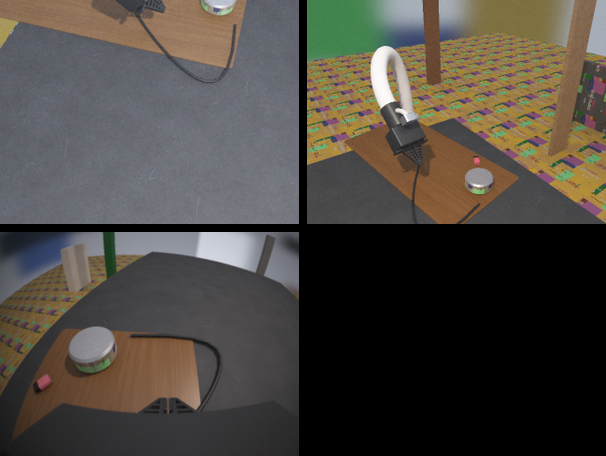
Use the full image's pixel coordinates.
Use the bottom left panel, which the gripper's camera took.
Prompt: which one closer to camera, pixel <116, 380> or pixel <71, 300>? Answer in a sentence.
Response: I'd say pixel <116, 380>.

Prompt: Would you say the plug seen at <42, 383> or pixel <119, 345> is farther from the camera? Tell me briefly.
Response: pixel <119, 345>

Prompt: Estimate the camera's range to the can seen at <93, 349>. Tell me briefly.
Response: About 22.1 cm from the camera.

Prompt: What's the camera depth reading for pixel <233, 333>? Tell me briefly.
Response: 30.0 cm.

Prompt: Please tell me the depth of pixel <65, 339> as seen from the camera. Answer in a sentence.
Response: The camera is 28.9 cm from pixel <65, 339>.

